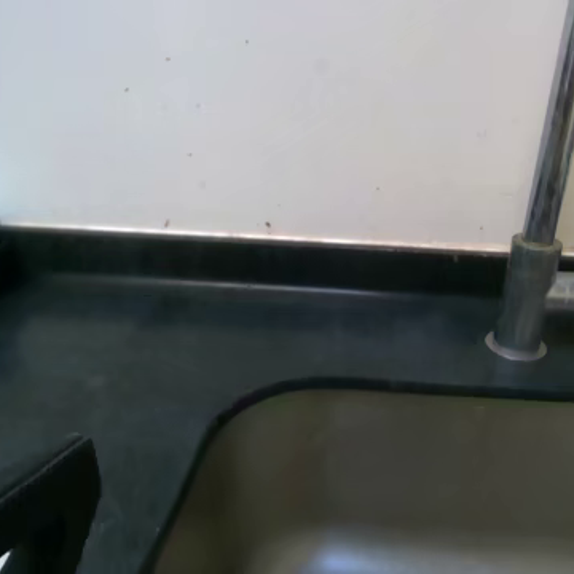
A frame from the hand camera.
Prompt: If the camera were level and pointing due north, would the faucet be toward the east or west?
Response: East

Prompt: To put the faucet dead centre, is aiming the camera a bit more to the left the correct fix?
Response: No

